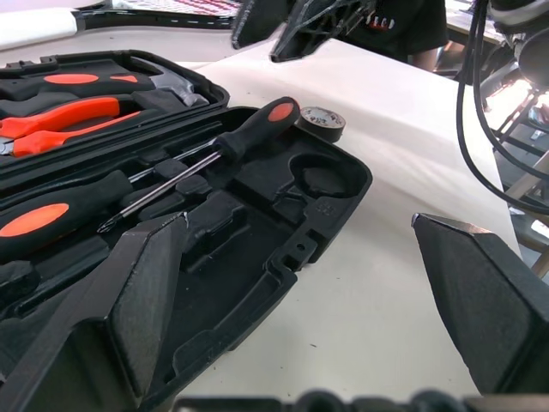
| more distant of the spot at (x=190, y=136) / the spot at (x=346, y=106) | the spot at (x=346, y=106) |
| camera-to-spot at (x=128, y=89) distance | 29 centimeters |
| camera range to the spot at (x=177, y=225) | 10 centimeters |
| camera-to-spot at (x=195, y=120) distance | 26 centimeters |
| est. distance the spot at (x=128, y=89) to the spot at (x=53, y=270) | 19 centimeters |
